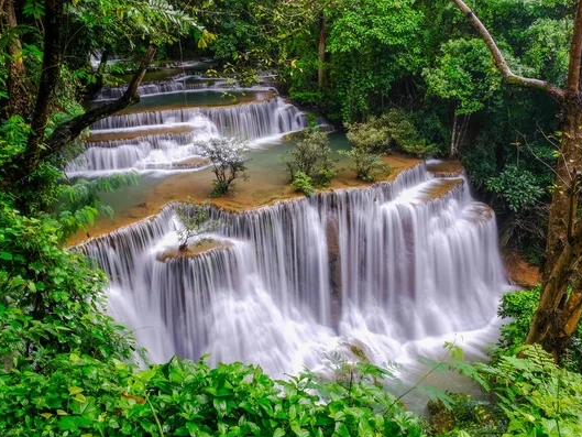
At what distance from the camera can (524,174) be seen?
12.2 metres

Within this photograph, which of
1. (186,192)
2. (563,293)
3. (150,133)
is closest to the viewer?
(563,293)

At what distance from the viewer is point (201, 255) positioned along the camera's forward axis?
7.80 metres

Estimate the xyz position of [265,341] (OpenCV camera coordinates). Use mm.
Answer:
(-511, 2496, 8493)

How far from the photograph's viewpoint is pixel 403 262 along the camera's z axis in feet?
34.5

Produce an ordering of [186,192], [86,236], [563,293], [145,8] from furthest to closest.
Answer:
[186,192], [86,236], [563,293], [145,8]

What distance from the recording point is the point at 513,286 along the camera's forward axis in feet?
38.4

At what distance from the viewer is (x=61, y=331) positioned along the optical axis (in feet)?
10.3

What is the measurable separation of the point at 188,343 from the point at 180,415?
20.5 feet

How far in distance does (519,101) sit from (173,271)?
10.7 metres

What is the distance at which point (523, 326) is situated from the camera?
6501 millimetres

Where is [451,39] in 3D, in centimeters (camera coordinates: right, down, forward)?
(488, -544, 1262)

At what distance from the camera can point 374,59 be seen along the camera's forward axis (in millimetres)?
12872

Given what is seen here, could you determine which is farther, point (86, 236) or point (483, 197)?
point (483, 197)

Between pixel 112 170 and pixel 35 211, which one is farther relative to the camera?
pixel 112 170

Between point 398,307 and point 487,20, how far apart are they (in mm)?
8611

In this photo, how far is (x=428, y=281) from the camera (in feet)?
35.3

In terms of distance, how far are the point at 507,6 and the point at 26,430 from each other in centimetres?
1387

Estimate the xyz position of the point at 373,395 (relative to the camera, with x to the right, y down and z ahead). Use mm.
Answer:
(443, 951, 2238)

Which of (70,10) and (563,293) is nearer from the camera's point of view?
(563,293)

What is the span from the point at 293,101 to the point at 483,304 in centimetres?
971

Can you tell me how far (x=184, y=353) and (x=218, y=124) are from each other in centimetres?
784

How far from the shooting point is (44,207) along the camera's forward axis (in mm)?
5495
